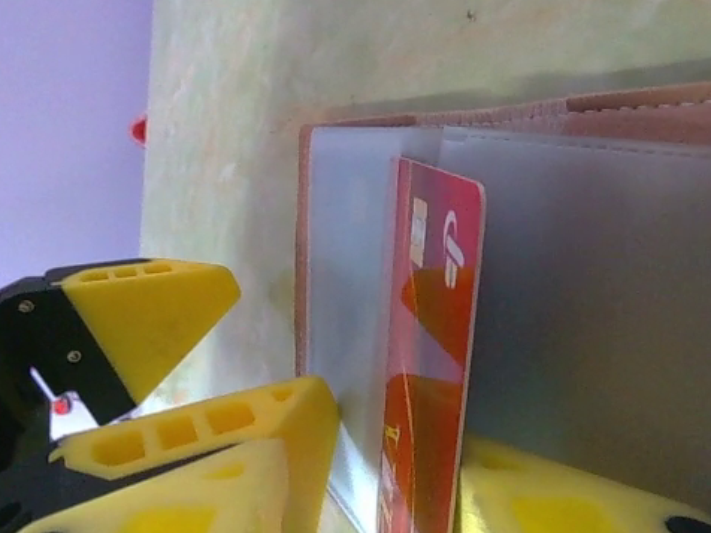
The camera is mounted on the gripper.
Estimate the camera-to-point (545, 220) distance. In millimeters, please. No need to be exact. 98 millimetres
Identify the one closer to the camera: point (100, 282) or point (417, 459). Point (417, 459)
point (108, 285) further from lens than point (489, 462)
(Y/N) Y
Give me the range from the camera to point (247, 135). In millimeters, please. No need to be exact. 257 millimetres
